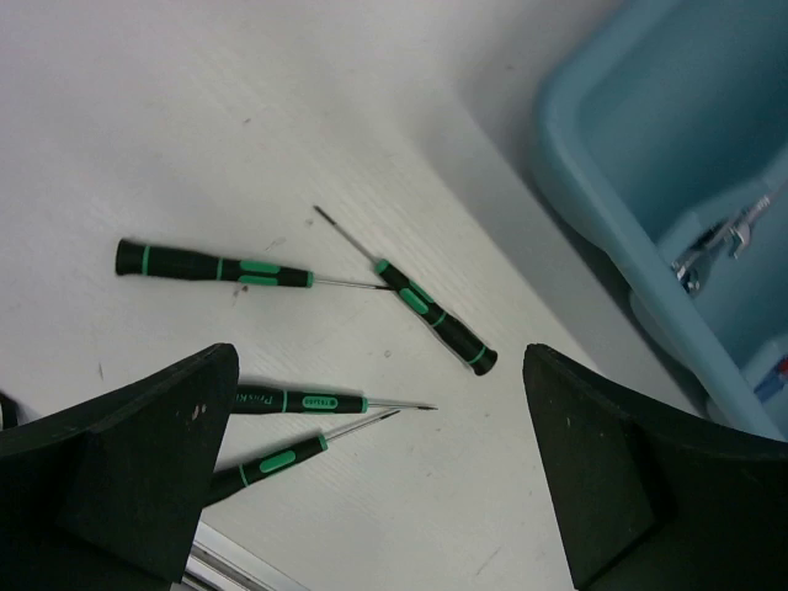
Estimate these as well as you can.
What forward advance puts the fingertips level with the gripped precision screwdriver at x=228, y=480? 11 millimeters
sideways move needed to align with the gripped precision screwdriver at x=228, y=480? Left: 90 millimeters
